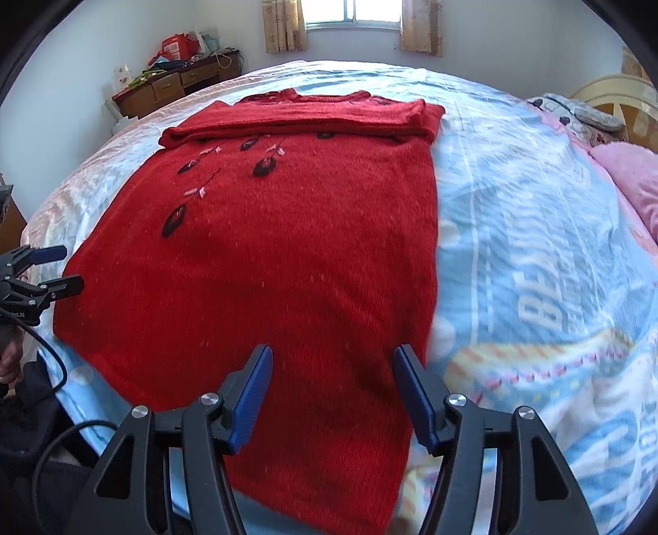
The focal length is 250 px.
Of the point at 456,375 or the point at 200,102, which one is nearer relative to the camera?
the point at 456,375

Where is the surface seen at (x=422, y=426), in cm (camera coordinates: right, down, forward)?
(3.0, 4.8, 7.1)

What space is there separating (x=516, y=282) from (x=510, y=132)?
36.5 cm

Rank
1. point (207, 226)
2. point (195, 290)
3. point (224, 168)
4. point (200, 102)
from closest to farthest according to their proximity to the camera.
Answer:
1. point (195, 290)
2. point (207, 226)
3. point (224, 168)
4. point (200, 102)

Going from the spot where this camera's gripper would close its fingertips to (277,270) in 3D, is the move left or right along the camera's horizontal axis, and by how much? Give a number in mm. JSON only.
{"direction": "left", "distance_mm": 31}

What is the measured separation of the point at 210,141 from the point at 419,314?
30.1cm

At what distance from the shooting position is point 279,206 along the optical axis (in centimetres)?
16.4

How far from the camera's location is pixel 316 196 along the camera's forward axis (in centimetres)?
16.7

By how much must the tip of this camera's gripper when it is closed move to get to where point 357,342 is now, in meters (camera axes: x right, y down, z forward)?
(0.011, -0.008, -0.011)

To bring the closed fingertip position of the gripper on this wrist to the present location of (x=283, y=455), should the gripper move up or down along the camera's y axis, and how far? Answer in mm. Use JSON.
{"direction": "down", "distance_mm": 44}

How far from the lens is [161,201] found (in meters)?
0.185

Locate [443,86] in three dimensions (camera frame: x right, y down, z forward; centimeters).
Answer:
(33.3, -58.6, 52.6)

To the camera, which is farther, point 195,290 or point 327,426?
point 195,290

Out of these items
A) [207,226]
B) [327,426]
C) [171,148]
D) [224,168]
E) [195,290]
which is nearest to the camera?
[327,426]

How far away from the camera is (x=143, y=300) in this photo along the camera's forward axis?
14.1 centimetres

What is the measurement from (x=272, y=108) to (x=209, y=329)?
1.055 ft

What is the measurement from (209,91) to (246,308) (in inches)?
31.91

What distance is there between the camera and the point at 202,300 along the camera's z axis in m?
0.138

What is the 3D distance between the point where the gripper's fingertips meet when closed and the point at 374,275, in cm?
4.6

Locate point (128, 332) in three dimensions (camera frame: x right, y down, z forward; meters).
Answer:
(-0.141, 0.034, 0.131)

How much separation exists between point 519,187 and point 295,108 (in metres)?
0.287

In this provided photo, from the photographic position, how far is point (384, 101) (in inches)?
12.78

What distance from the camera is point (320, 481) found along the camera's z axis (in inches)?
3.52

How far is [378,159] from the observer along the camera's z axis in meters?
0.190

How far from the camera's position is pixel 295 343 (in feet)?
0.396

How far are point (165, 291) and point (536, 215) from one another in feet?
0.961

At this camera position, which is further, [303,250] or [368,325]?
[303,250]
